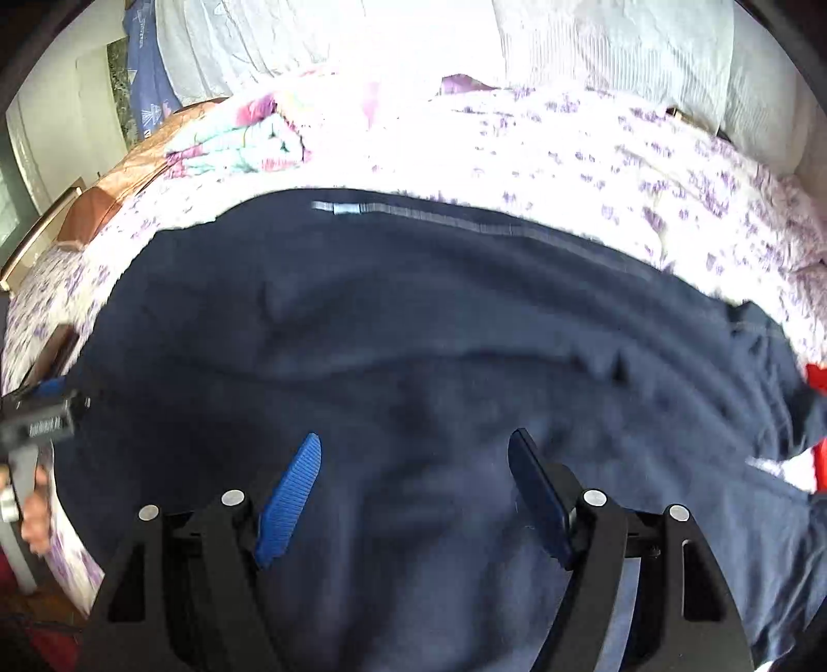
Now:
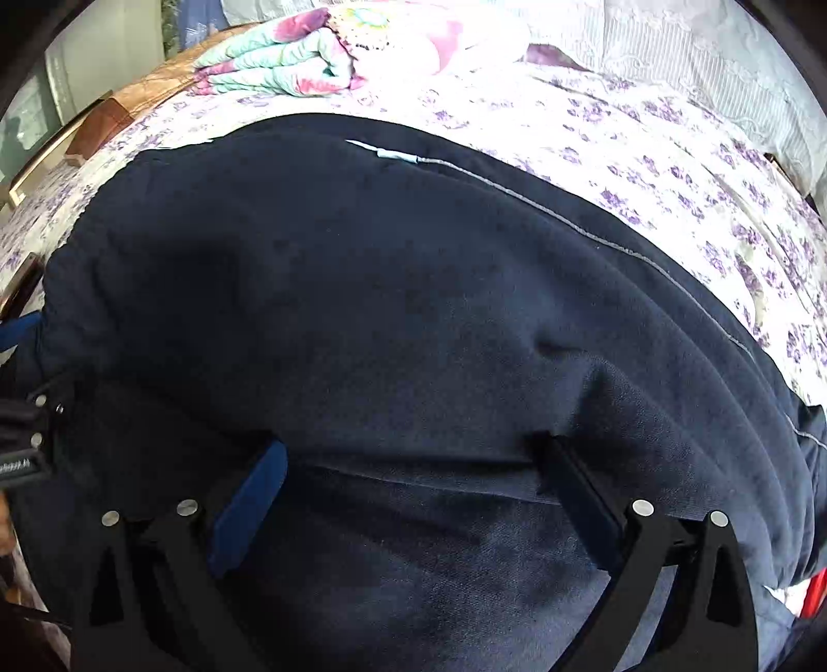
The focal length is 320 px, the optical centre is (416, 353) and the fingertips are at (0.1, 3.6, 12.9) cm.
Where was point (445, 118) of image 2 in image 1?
[378, 170]
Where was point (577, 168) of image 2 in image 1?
[487, 182]
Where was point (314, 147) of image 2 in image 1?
[289, 214]
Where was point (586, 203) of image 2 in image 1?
[483, 210]
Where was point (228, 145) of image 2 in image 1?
[226, 221]
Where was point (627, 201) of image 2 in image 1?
[528, 196]
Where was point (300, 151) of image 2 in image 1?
[285, 219]
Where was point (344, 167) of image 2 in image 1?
[313, 226]
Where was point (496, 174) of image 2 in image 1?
[416, 207]
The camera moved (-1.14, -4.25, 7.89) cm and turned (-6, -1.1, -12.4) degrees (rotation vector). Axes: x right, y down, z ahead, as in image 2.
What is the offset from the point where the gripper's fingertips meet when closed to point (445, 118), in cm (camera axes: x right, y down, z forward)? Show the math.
In image 1: (378, 170)
Lens distortion: too large to triangulate
Depth by eye ~ 22.9 cm
Right of the camera ~ 2.6 cm
Down from the camera ~ -21.1 cm
Offset = (right, down, depth) - fingertips = (2.6, -21.1, 22.9) - (0.1, 3.6, 12.9) = (2.5, -24.7, 10.0) cm
Would the fingertips close on that exact spot? no
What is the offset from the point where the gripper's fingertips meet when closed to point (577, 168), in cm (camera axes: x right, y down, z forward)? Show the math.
In image 1: (487, 182)
Lens distortion: too large to triangulate
Depth by eye ~ 21.2 cm
Right of the camera ~ 13.6 cm
Down from the camera ~ -15.6 cm
Offset = (right, down, depth) - fingertips = (13.6, -15.6, 21.2) - (0.1, 3.6, 12.9) = (13.5, -19.2, 8.3) cm
Would the fingertips close on that exact spot? no
